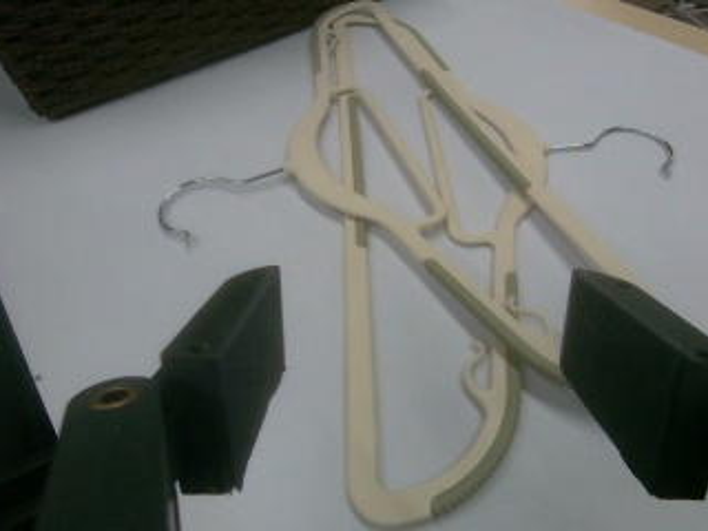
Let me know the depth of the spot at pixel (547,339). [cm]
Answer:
21.6 centimetres.
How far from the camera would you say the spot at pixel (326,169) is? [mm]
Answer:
303 millimetres.
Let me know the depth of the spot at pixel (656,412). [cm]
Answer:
7.1 centimetres.
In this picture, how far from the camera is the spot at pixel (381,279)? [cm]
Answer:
24.7 centimetres.
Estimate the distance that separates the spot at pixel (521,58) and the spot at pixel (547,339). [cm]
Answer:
26.5 centimetres.
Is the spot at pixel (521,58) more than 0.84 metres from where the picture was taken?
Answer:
No.
